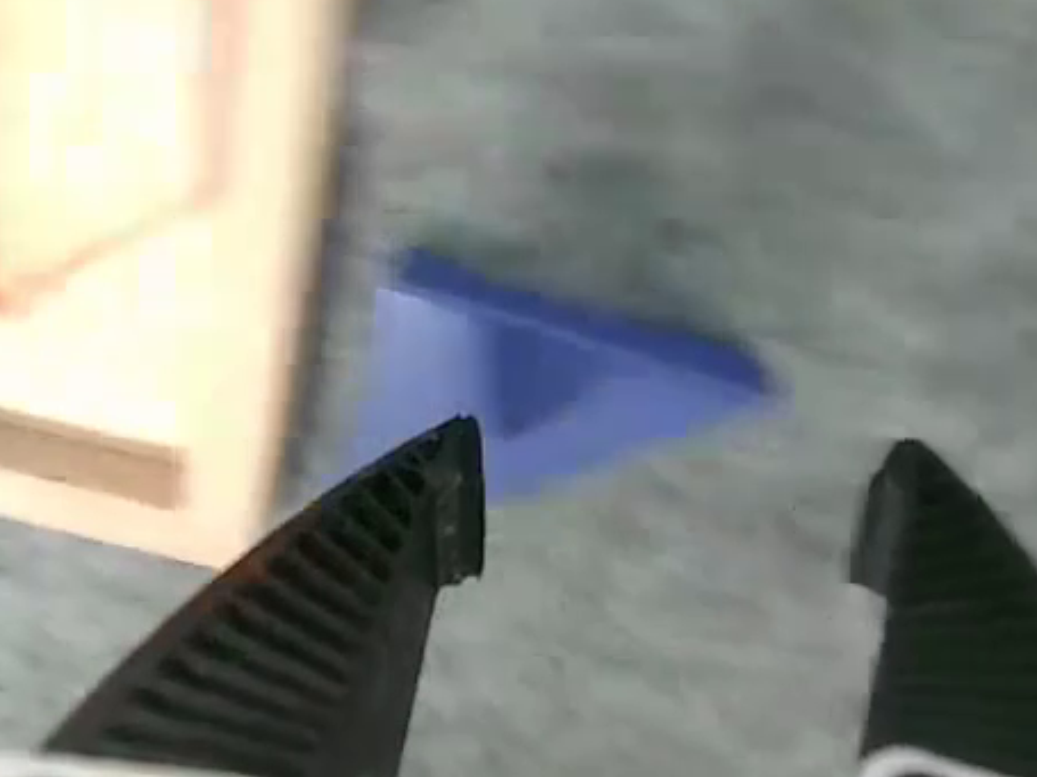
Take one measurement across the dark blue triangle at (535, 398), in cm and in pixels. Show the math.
Physical size ≈ 4.1 cm
Endpoints: (368, 360), (690, 434)
Size in the image = √((690 − 368)² + (434 − 360)²) = 330 px
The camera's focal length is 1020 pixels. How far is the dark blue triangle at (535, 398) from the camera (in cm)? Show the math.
Depth = focal length × physical size ÷ size in the image = 1020 × 4.1 ÷ 330 = 12.7 cm
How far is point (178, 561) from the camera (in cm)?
15.8
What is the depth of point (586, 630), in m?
0.159
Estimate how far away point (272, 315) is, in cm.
12.1
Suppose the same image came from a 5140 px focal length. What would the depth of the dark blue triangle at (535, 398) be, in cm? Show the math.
Depth = focal length × physical size ÷ size in the image = 5140 × 4.1 ÷ 330 = 63.9 cm
